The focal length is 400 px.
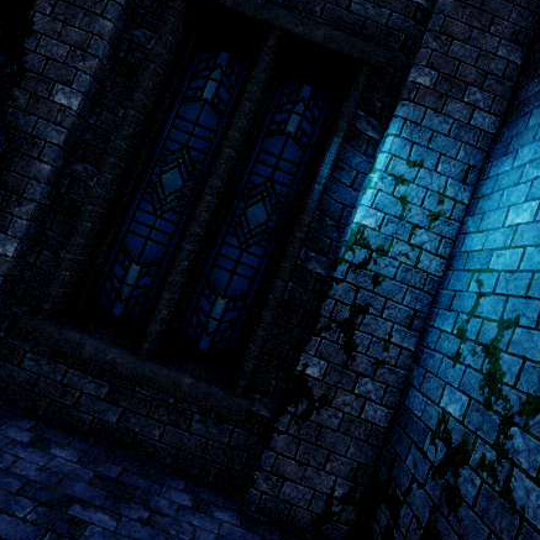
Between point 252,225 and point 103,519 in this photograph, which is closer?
point 103,519

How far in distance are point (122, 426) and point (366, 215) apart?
10.2 ft

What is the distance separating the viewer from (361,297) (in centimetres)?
371

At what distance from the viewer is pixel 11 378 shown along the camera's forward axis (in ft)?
12.9

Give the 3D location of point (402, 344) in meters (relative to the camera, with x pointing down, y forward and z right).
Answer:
(0.68, 3.72, 1.24)

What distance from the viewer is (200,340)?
433 centimetres

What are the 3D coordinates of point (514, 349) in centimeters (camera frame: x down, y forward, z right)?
(51, 259, 160)

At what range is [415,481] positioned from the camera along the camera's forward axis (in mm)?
3162

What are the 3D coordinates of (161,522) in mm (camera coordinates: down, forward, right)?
(1941, 3182, -839)

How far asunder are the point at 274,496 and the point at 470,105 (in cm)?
410

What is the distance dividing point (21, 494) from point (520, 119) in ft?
16.8

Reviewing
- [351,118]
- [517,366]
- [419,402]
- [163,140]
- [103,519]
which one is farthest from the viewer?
[163,140]

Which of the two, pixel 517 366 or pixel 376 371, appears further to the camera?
pixel 376 371

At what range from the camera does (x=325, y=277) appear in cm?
399

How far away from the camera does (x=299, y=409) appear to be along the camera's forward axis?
370cm

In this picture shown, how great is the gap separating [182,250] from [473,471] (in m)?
2.90

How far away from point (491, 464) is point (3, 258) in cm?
418

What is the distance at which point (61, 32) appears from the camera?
3.65m

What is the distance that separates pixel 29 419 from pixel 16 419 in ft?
0.34

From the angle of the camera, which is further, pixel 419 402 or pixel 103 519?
pixel 419 402

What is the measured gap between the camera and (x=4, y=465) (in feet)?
10.2

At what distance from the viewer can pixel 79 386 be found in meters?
3.95

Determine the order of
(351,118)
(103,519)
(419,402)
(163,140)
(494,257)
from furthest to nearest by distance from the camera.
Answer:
(163,140), (351,118), (419,402), (494,257), (103,519)
